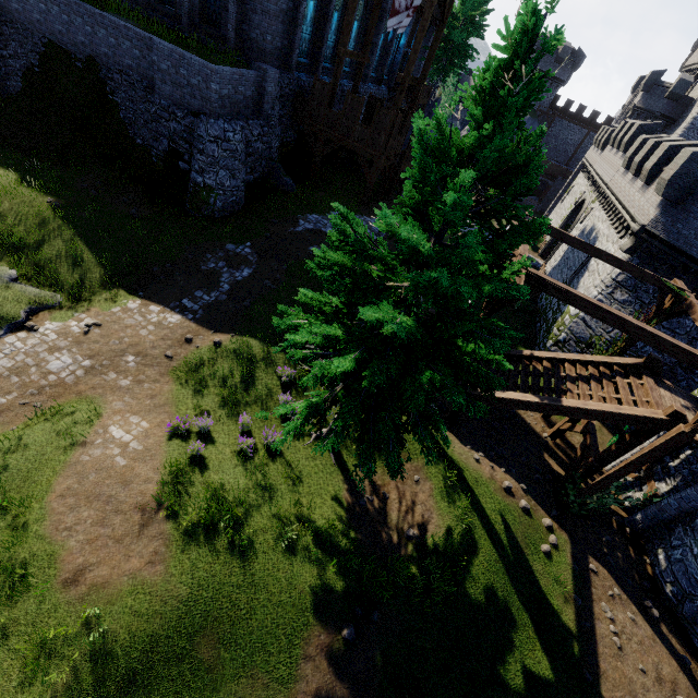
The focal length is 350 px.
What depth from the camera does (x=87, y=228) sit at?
15539 millimetres

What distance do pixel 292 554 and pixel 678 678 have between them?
37.1 ft

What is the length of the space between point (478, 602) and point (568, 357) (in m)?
9.51

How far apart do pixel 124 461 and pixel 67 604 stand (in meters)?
3.21

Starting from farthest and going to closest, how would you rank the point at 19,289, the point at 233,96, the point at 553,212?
the point at 553,212, the point at 233,96, the point at 19,289

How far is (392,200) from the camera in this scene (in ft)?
85.1

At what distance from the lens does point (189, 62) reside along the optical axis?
15297mm

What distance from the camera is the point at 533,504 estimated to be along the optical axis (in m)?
12.1

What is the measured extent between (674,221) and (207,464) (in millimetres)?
20894

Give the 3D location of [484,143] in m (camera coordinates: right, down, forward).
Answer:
(1.99, -3.02, 5.12)

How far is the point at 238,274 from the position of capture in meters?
15.8

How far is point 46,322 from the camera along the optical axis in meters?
12.7

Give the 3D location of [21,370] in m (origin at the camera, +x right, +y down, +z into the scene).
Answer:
(-10.47, 0.68, 11.15)

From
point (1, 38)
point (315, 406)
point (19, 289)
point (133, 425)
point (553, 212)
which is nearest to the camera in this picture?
point (315, 406)

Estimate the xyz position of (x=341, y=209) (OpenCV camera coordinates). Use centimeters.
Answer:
(-13, -253, 634)

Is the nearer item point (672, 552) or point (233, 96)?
point (672, 552)

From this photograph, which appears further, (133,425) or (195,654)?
(133,425)

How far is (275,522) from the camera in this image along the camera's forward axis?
929 cm

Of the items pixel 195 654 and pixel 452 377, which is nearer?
pixel 452 377

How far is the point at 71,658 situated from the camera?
6578 mm

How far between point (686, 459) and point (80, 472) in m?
20.1

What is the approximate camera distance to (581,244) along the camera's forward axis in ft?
42.8

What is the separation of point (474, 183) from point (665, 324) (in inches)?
646
